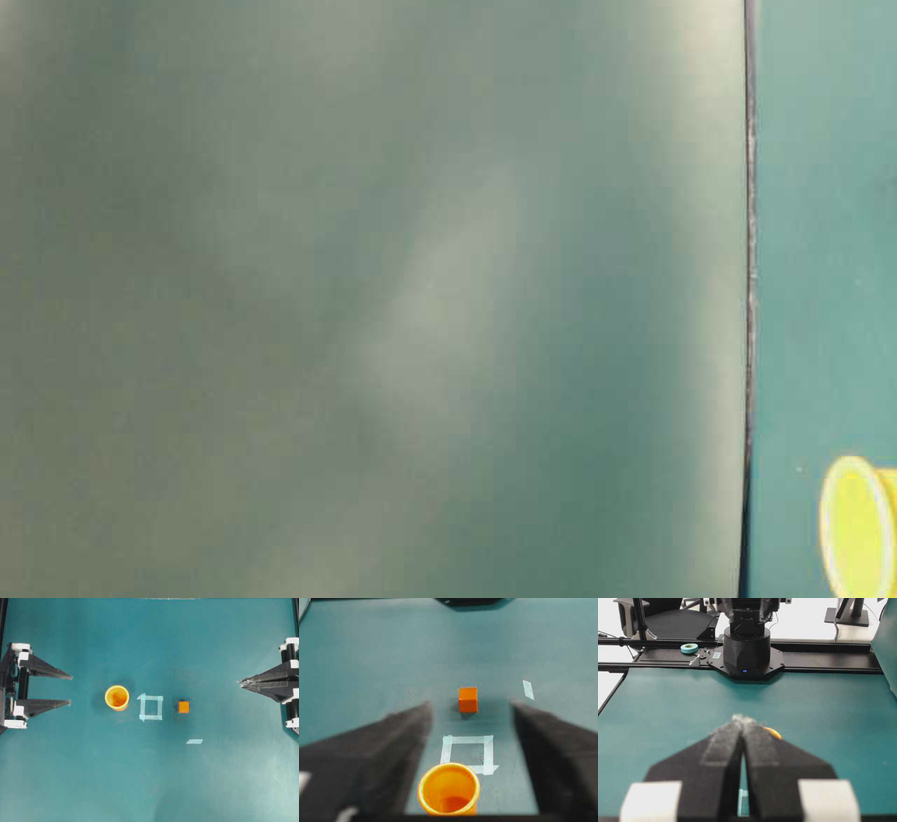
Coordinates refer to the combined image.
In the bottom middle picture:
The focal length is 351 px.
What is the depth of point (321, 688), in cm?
53.8
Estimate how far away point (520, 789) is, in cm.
37.9
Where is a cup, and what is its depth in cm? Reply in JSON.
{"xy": [448, 790], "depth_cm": 35.3}
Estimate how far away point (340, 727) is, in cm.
46.7
